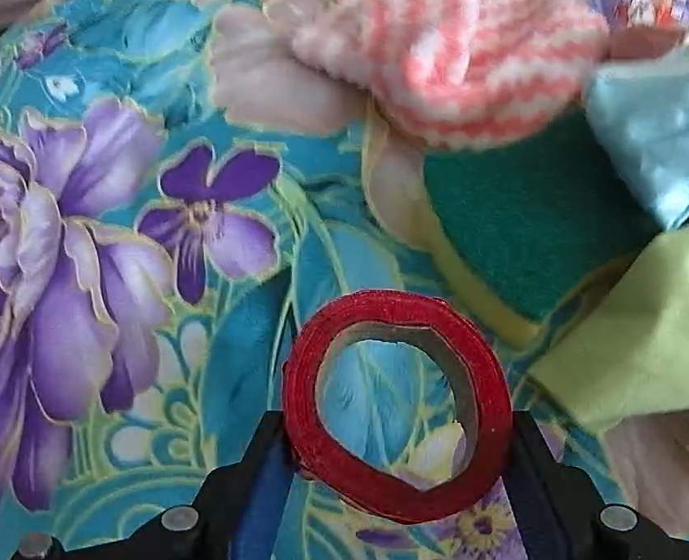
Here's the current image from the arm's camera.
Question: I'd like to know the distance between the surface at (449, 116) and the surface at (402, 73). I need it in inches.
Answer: Best guess: 1.1 inches.

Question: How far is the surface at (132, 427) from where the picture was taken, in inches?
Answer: The surface at (132, 427) sits about 6.3 inches away.

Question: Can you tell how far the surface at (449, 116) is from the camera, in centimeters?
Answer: 19.7 centimeters.

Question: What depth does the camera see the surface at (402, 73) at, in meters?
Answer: Estimated at 0.188 meters.

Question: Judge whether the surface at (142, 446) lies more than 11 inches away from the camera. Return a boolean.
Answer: False

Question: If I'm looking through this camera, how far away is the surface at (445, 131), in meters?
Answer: 0.206 meters.

